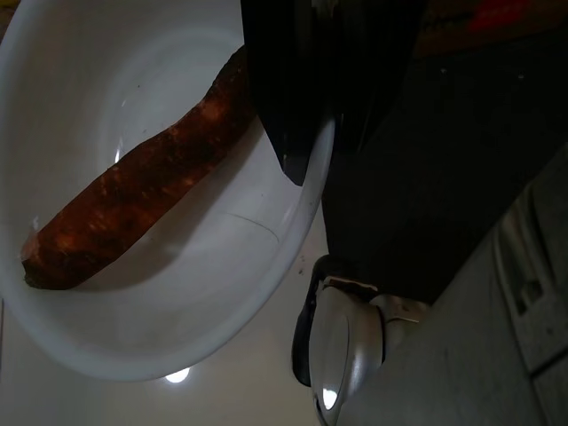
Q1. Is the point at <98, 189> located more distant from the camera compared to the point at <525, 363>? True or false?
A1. true

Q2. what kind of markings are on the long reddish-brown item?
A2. mottled lighter orange spots

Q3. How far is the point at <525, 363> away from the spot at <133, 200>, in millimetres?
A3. 124 mm

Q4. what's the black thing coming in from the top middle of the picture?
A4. the gripper's fingers

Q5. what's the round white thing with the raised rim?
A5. a bowl

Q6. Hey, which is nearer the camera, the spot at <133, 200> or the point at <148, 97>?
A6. the spot at <133, 200>

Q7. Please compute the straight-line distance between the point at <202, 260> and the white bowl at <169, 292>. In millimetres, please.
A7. 17 mm

